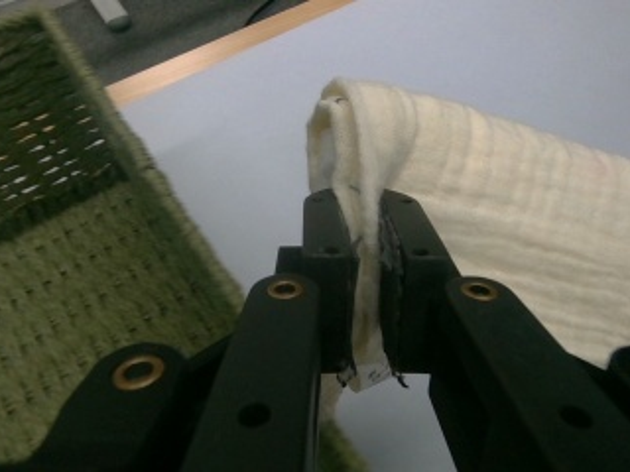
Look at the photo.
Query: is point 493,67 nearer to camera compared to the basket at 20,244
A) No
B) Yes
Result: A) No
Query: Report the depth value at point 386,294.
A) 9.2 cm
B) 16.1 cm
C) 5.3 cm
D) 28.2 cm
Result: A) 9.2 cm
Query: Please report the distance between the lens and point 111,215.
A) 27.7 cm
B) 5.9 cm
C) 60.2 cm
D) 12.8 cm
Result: A) 27.7 cm
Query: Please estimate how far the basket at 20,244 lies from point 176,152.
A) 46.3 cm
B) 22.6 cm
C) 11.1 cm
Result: C) 11.1 cm
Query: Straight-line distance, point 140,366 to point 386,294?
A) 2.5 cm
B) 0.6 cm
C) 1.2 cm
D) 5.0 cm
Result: D) 5.0 cm
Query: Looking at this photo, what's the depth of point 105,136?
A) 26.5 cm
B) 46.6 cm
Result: A) 26.5 cm
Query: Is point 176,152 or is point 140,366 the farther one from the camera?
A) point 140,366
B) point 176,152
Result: B) point 176,152
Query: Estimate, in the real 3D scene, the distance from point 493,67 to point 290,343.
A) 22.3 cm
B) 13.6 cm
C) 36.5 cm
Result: C) 36.5 cm
